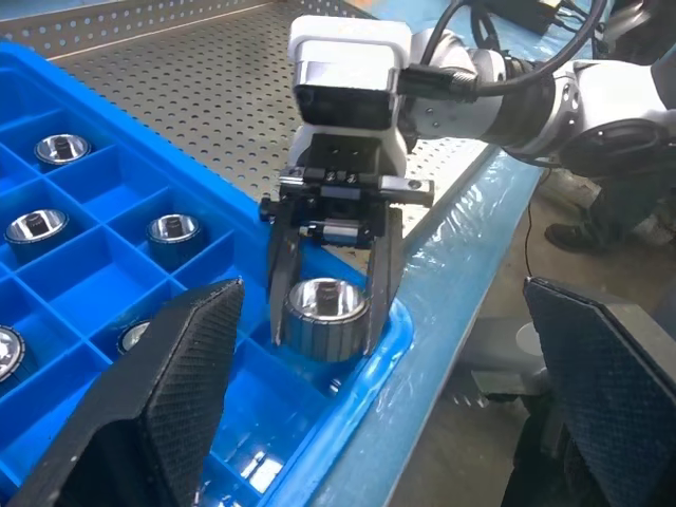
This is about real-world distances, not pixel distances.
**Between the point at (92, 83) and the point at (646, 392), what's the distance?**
0.467 metres.

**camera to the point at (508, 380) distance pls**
0.450 metres.

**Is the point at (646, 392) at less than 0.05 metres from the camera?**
No.

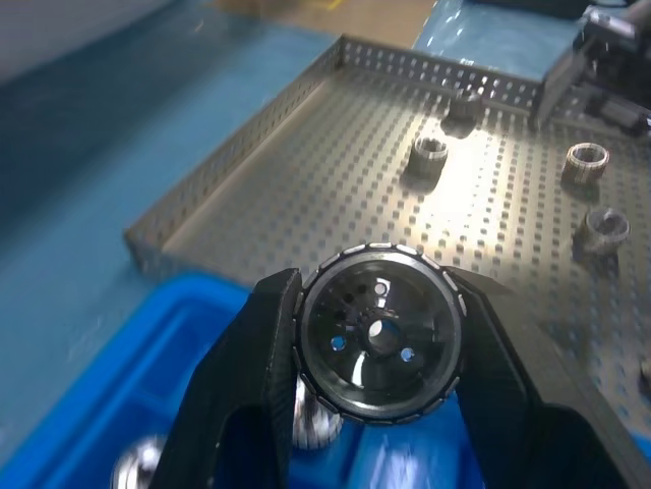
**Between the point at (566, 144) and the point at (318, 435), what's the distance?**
0.404 metres.

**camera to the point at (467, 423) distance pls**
0.078 metres.

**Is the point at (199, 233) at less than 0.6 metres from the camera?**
Yes.

